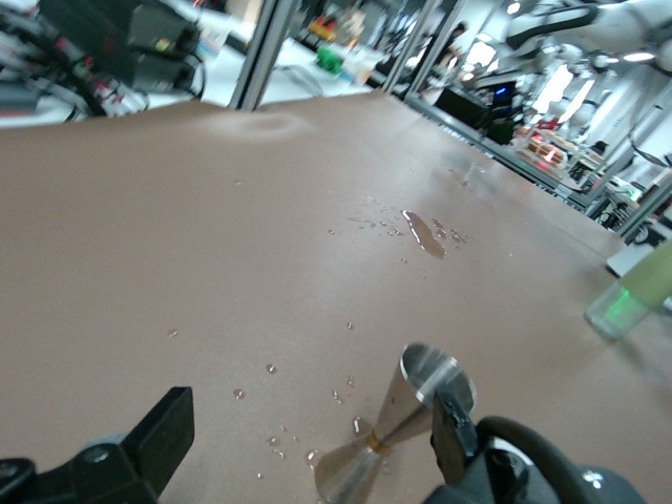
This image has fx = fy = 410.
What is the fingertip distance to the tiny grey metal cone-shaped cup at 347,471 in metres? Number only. 0.152
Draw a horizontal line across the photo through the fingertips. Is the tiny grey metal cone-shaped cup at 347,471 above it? no
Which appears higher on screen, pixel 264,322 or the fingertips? pixel 264,322
